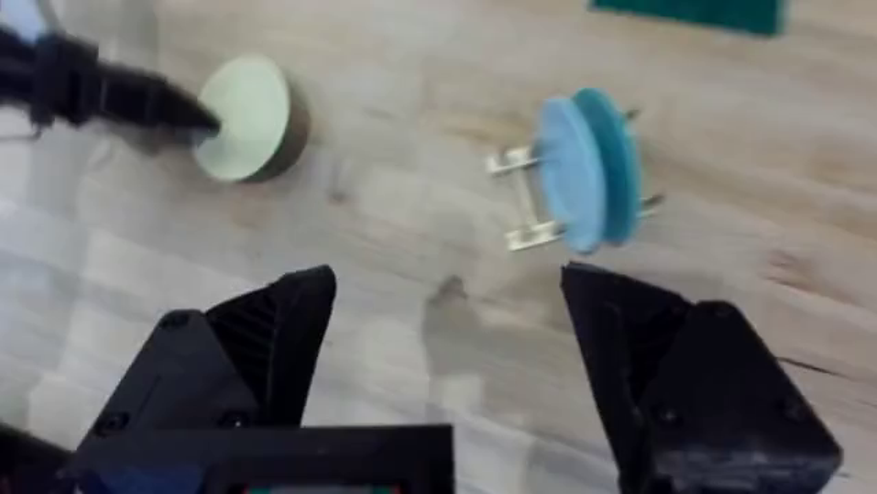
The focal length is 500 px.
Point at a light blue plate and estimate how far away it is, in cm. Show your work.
Position in the image: (570, 169)
Edge pixels: (559, 97), (584, 252)
Apparent size = √((584 - 559)² + (252 - 97)²) = 157 px
True size ≈ 11.0 cm
Distance = focal length × true size / apparent size = 500 × 11.0 / 157 = 35.0 cm
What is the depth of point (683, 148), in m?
0.425
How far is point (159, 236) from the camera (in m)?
0.464
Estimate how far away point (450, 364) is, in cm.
42.3
